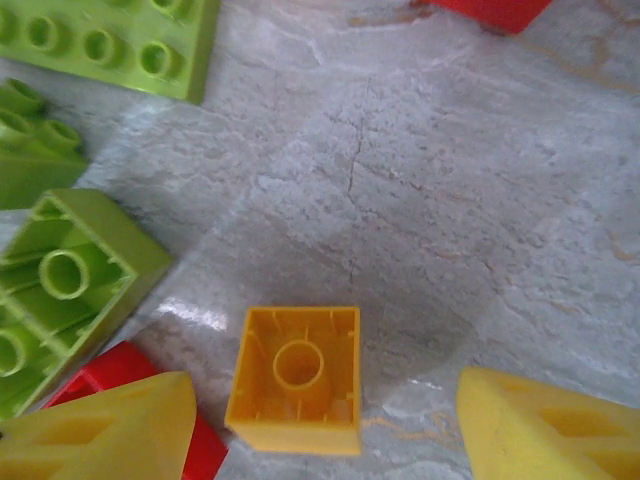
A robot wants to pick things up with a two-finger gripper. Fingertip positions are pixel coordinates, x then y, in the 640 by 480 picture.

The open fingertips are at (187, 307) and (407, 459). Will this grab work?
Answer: Yes

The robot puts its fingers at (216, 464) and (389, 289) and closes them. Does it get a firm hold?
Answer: No

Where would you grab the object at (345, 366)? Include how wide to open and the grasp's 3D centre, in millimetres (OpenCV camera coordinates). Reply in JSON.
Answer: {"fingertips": [[213, 373], [403, 378]], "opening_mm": 55, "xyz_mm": [-5, 39, 113]}

